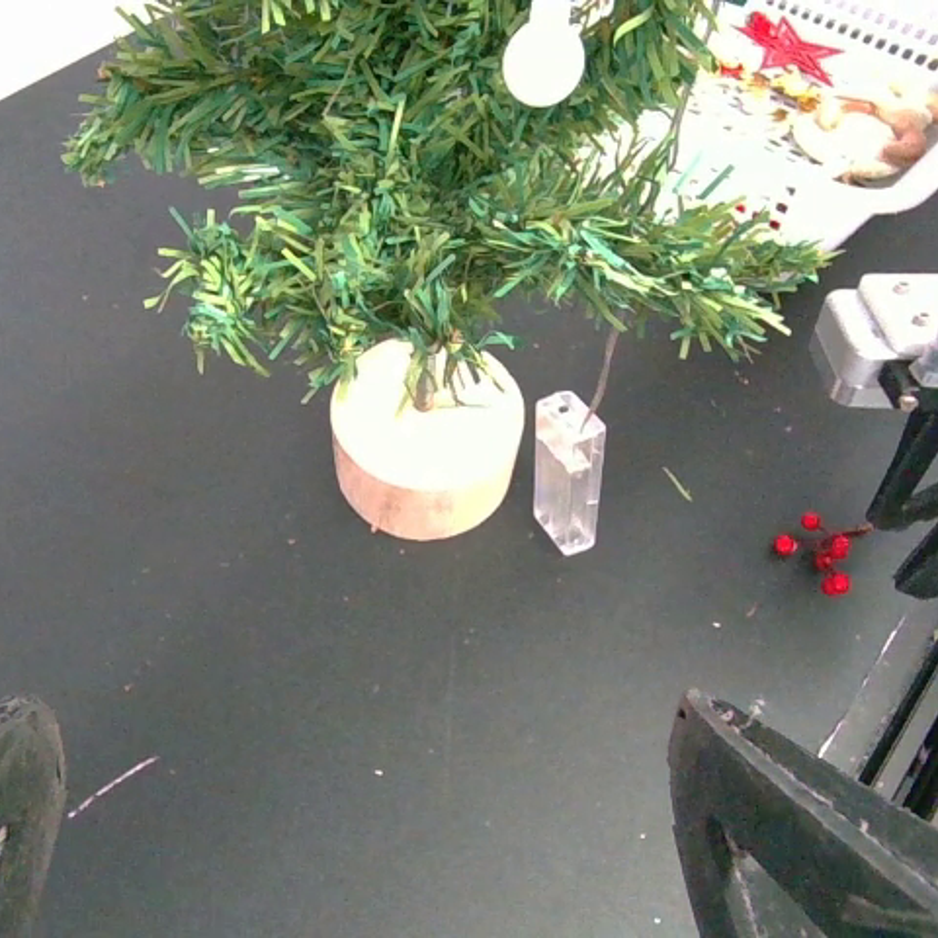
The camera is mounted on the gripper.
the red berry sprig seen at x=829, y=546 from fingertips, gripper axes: 0.223m right, 0.122m down, 0.254m forward
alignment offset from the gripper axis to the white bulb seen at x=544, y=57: 0.032m right, 0.080m up
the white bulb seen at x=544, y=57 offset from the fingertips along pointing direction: 0.093m
